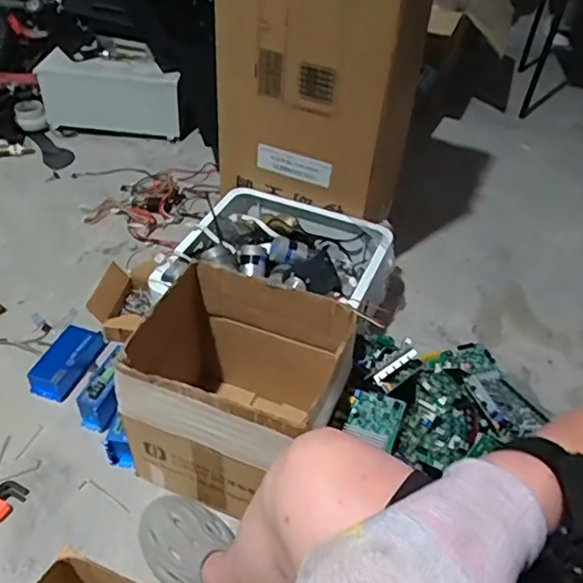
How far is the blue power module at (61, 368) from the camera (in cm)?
116.1
